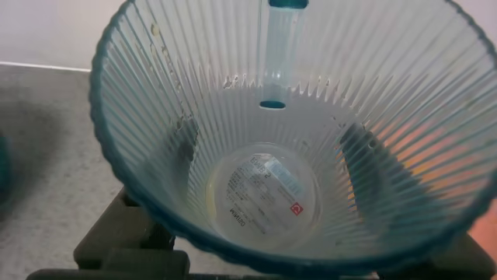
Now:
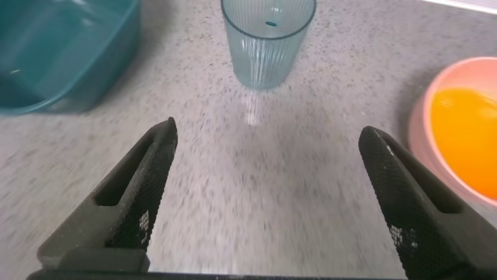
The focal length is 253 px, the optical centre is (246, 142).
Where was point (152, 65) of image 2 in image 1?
[29, 208]
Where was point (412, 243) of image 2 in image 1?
on the gripper
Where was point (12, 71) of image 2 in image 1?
out of view
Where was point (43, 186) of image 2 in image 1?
out of view
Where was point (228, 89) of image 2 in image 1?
hidden
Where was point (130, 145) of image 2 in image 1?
out of view
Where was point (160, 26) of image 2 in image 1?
[45, 155]
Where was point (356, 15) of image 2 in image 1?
hidden
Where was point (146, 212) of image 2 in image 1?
on the gripper
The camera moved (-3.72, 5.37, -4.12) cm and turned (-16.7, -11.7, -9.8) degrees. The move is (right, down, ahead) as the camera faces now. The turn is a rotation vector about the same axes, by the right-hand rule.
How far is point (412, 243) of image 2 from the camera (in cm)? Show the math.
Match in image 1: it moves with the camera, so can't triangulate
Estimated depth ~ 8.3 cm
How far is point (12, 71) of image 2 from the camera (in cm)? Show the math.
Match in image 1: out of view, so can't triangulate
Estimated depth ~ 31.3 cm
